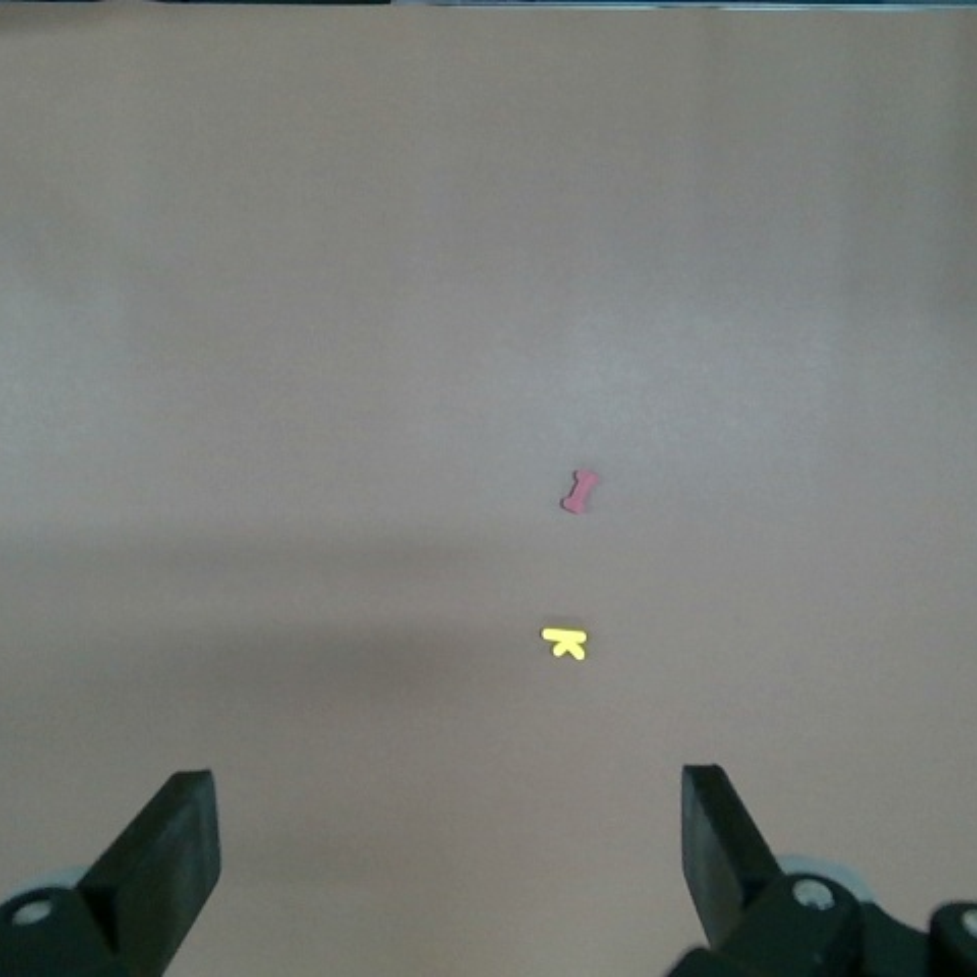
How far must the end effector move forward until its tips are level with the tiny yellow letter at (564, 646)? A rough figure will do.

~0.43 m

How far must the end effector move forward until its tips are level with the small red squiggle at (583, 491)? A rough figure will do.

~0.44 m

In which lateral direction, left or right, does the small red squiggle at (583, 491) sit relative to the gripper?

right

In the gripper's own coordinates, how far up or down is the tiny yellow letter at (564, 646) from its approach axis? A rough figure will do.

down: 0.11 m

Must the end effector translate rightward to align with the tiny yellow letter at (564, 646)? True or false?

true

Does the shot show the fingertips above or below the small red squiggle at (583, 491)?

below

